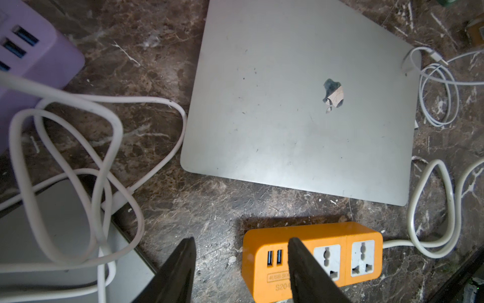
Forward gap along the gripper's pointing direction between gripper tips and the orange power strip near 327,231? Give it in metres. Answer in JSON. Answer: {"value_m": 0.065}
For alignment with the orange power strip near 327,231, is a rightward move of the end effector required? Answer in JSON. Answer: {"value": true}
